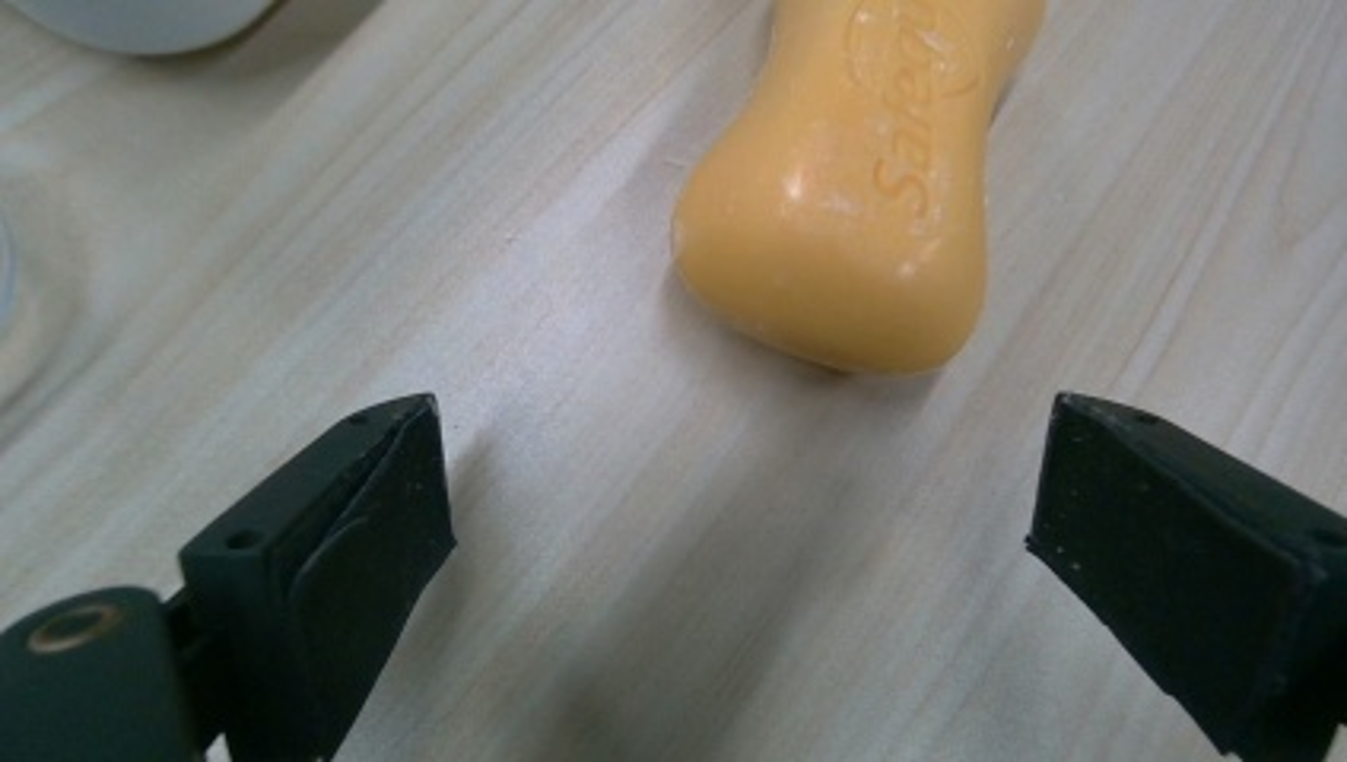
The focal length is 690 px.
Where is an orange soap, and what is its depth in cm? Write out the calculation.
Position in the image: (830, 220)
Edge pixels: (722, 140), (983, 194)
Size in the image = sqrt((983 - 722)**2 + (194 - 140)**2) = 267 px
Real size ~ 4.1 cm
Depth = focal length * real size / size in the image = 690 * 4.1 / 267 = 10.6 cm
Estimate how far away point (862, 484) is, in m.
0.125
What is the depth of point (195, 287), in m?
0.115
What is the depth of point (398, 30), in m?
0.131
